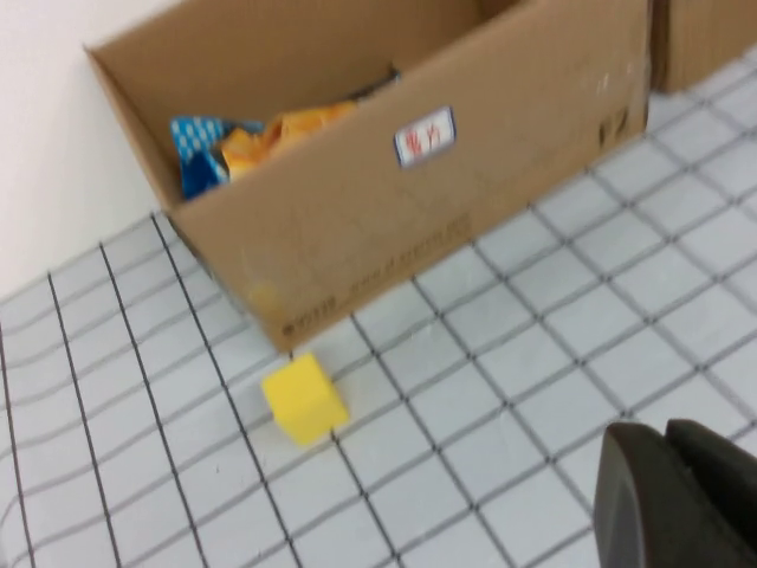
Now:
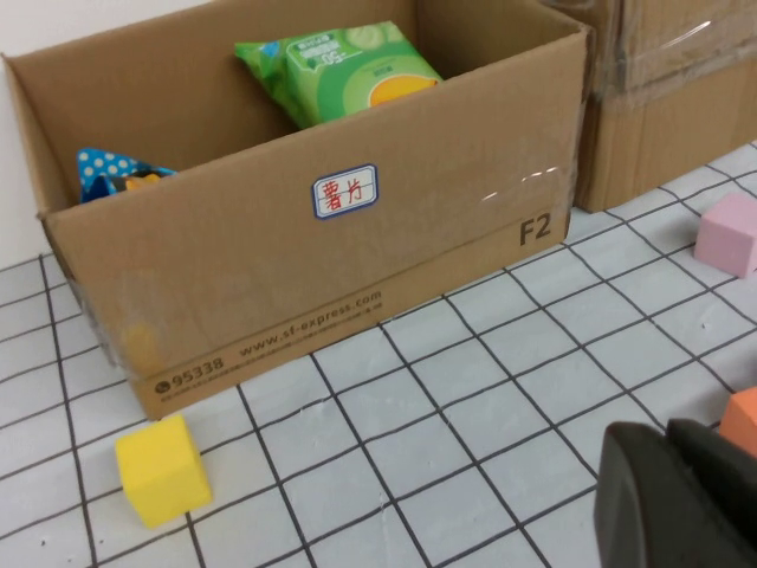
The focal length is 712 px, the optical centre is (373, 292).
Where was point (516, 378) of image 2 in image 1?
[609, 280]
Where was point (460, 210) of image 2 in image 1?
[537, 125]
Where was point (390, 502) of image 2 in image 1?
[505, 406]
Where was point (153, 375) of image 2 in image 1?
[279, 322]
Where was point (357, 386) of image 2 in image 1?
[460, 305]
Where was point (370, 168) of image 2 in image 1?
[446, 110]
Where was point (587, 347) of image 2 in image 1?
[676, 241]
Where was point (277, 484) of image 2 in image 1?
[403, 400]
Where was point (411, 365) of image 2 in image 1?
[506, 279]
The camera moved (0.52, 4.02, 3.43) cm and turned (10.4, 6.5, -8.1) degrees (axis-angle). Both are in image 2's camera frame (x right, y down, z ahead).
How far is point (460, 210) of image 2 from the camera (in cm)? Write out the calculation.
In image 1: (537, 125)
Lens distortion: small
With the camera's turn undone = (537, 125) rotated by (-10.4, -6.5, 8.1) degrees = (463, 277)
Parallax in y = 277 - 210 = 67 px
Pixels from centre = 277 - 292 = -15 px
Depth = (focal length * move down - pixels from centre * move ahead) / parallax = (712 * 4.02 - (-15) * 3.43) / 67 = (2862.24 - (-51.45)) / 67 = 2913.69 / 67 = 43.5 cm
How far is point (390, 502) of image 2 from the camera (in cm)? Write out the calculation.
In image 1: (505, 406)
Lens distortion: small
With the camera's turn undone = (505, 406) rotated by (-10.4, -6.5, 8.1) degrees = (400, 554)
Parallax in y = 554 - 502 = 52 px
Pixels from centre = 554 - 292 = 262 px
Depth = (focal length * move down - pixels from centre * move ahead) / parallax = (712 * 4.02 - 262 * 3.43) / 52 = (2862.24 - 898.66) / 52 = 1963.58 / 52 = 37.8 cm
